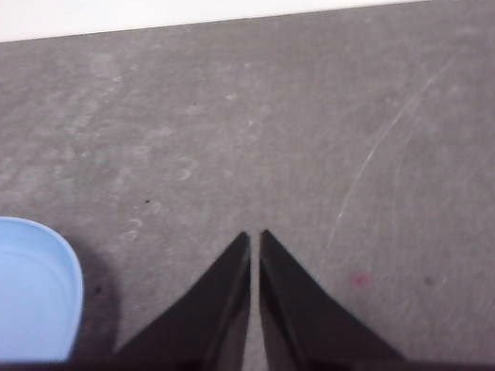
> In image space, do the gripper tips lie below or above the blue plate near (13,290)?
above
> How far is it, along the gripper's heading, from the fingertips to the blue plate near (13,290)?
11.5 centimeters
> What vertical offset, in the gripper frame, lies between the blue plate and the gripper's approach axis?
down 11.3 centimeters
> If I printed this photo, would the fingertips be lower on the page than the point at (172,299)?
no
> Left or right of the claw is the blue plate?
left
